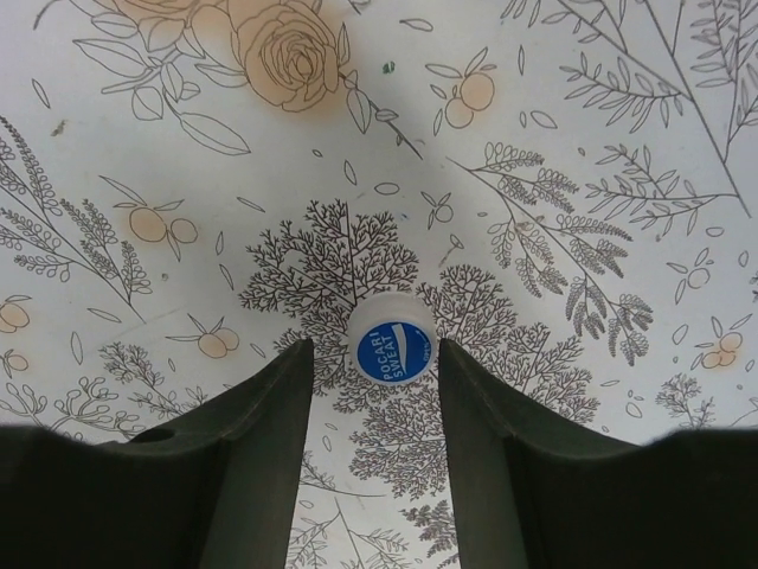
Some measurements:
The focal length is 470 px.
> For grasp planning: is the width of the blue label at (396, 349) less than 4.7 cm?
Yes.
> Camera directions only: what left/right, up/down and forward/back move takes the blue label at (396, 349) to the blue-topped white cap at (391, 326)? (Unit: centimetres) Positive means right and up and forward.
-0.2, +0.8, -0.4
